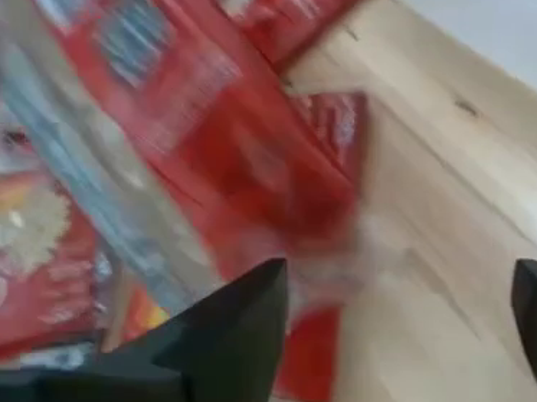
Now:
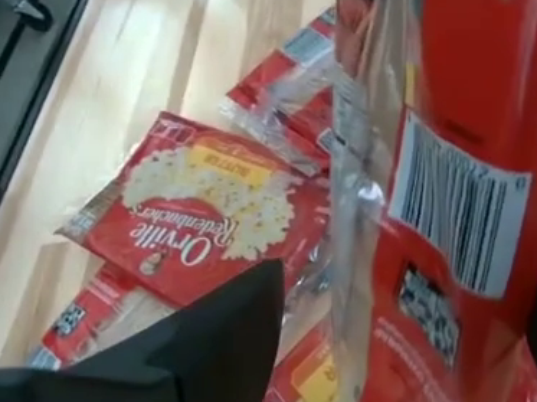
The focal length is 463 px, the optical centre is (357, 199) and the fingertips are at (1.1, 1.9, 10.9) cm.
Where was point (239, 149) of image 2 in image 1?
out of view
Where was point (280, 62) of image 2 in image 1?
out of view
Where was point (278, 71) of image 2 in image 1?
out of view
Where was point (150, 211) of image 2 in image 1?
out of view
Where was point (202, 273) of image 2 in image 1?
[12, 306]
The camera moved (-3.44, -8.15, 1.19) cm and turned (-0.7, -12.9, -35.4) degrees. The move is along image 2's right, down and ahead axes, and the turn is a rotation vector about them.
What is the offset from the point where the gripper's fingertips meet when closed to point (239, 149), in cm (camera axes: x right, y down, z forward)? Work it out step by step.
Same point in image 1: out of view, so can't triangulate
Estimated depth ≈ 29.2 cm
Right of the camera = (x - centre x) × depth / focal length = (239 - 357) × 29.2 / 463 = -7.4 cm
Down from the camera = (y - centre y) × depth / focal length = (149 - 199) × 29.2 / 463 = -3.2 cm
From the fingertips = (right, down, depth) - fingertips = (-7.4, -3.2, 29.2) - (1.1, 1.9, 10.9) = (-8.5, -5.1, 18.3) cm
Between the fingers? no
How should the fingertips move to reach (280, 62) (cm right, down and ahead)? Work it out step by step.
Same point in image 1: out of view, so can't triangulate
Estimated depth ≈ 32.1 cm
Right of the camera = (x - centre x) × depth / focal length = (280 - 357) × 32.1 / 463 = -5.3 cm
Down from the camera = (y - centre y) × depth / focal length = (62 - 199) × 32.1 / 463 = -9.5 cm
From the fingertips = (right, down, depth) - fingertips = (-5.3, -9.5, 32.1) - (1.1, 1.9, 10.9) = (-6.4, -11.4, 21.2) cm
Between the fingers? no
